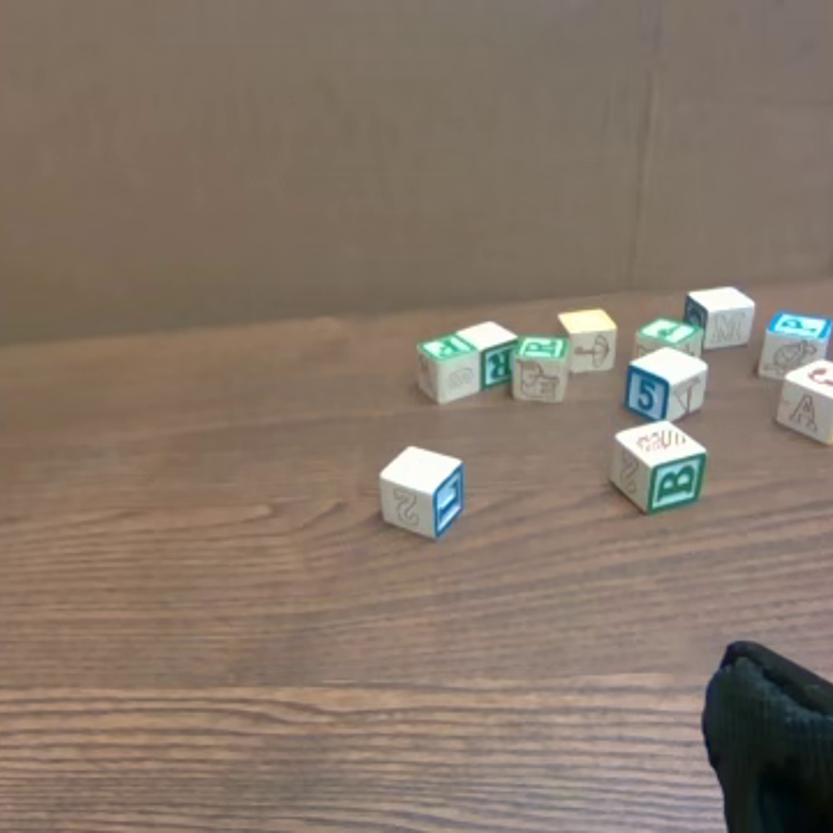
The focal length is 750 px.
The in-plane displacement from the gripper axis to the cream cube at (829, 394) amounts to 10.6 inches right and 3.4 inches down.
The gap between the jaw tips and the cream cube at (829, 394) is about 15.6 inches.
